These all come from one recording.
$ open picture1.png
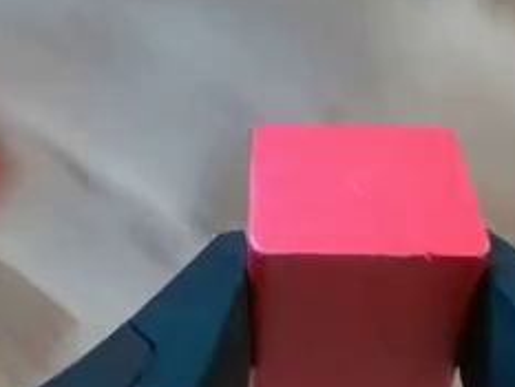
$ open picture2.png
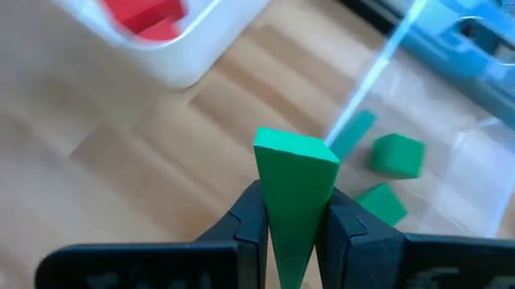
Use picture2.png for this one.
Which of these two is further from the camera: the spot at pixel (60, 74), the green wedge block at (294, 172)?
The spot at pixel (60, 74)

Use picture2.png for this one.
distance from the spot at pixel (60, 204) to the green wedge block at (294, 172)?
Around 0.212 meters

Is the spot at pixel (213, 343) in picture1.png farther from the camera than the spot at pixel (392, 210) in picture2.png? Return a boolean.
False

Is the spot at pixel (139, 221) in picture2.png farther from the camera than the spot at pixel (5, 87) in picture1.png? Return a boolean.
False

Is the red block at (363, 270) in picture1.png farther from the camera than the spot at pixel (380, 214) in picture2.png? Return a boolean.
False

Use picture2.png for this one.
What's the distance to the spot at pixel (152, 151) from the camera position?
Around 0.220 meters

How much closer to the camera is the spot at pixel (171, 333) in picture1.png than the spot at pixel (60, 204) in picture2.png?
0.127 meters

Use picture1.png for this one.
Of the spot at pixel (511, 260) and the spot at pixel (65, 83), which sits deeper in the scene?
The spot at pixel (65, 83)

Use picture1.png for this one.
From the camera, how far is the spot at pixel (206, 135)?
Around 0.213 meters

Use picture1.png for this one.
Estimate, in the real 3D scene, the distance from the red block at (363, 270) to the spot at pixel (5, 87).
Around 0.191 meters

